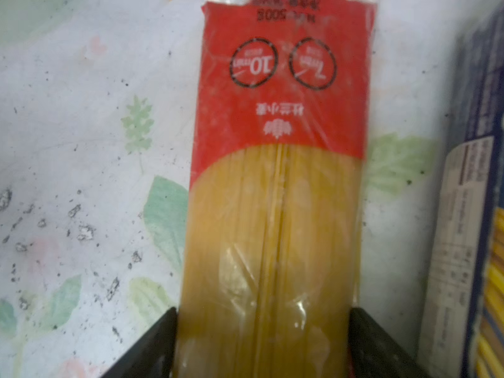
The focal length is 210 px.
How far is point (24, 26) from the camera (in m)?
0.147
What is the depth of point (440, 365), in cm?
7.3
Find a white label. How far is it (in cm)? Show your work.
Position in the image: (468, 159)
Edges: (432, 252), (476, 258)
Span in pixels = √((476 − 432)² + (258 − 252)²) = 44 px
Physical span ≈ 1.6 cm
Distance from the camera = focal length × physical span / span in pixels = 210 × 1.6 / 44 = 7.6 cm
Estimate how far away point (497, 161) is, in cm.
7.0
